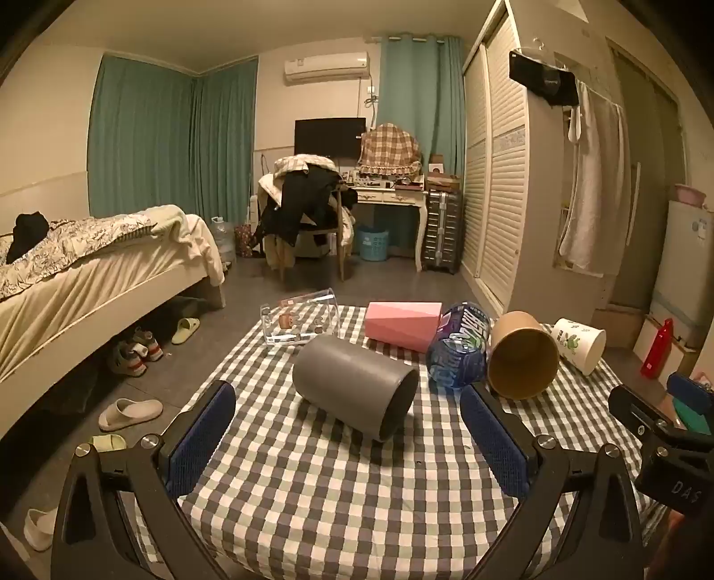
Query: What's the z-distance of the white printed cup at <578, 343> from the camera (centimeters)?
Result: 27.8
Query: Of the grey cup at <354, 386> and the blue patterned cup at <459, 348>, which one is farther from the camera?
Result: blue patterned cup
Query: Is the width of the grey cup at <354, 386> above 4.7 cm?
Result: yes
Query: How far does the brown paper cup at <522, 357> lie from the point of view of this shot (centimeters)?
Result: 29.9
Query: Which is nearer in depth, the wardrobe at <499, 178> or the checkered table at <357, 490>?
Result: checkered table
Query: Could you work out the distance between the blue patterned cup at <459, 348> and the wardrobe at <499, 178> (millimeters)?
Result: 1702
